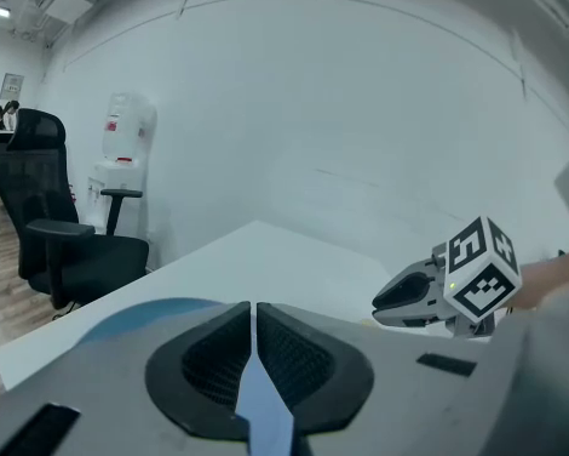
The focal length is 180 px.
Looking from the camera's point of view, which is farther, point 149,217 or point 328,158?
point 149,217

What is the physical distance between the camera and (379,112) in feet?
2.420

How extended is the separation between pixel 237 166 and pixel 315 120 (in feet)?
1.465

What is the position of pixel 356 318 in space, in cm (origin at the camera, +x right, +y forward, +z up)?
(15.3, 36.0, -18.6)

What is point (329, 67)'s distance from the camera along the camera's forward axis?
714 millimetres

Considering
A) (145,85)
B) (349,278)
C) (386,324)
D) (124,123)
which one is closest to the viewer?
(386,324)

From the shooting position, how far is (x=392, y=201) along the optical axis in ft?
2.695

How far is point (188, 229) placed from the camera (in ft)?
3.331

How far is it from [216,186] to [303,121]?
1.840ft

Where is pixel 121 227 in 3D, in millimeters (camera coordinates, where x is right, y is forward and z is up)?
(-1067, 920, -13)

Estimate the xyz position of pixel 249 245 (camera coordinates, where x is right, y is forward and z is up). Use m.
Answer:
(-0.105, 0.555, -0.055)

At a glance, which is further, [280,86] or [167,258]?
[167,258]

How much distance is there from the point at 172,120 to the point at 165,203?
0.533 meters

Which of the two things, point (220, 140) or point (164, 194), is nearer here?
point (220, 140)

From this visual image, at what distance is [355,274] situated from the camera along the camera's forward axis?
0.586m

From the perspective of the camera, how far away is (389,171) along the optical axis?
0.794m

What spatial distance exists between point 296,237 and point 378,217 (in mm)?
409

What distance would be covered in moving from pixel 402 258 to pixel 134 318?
1.046m

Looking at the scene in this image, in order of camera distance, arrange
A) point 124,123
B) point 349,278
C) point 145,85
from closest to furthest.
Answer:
point 349,278 → point 124,123 → point 145,85

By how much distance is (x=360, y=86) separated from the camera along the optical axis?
2.362ft

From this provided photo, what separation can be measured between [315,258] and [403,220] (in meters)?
0.537

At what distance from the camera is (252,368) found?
19.4cm

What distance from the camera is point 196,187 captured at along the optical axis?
0.948m
